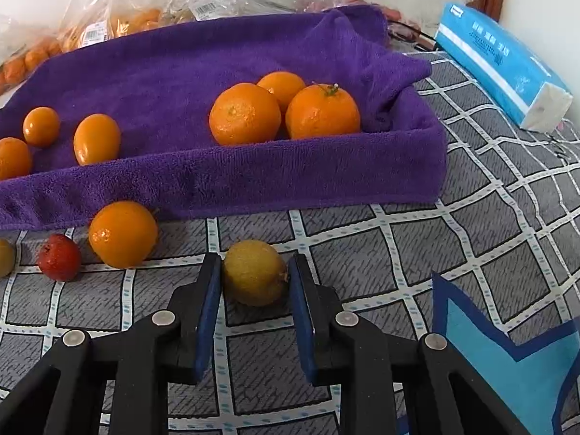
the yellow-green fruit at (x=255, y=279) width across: 0.024m
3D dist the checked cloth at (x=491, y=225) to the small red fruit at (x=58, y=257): 0.223m
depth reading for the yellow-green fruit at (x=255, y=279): 0.105m
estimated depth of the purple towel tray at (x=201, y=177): 0.133m
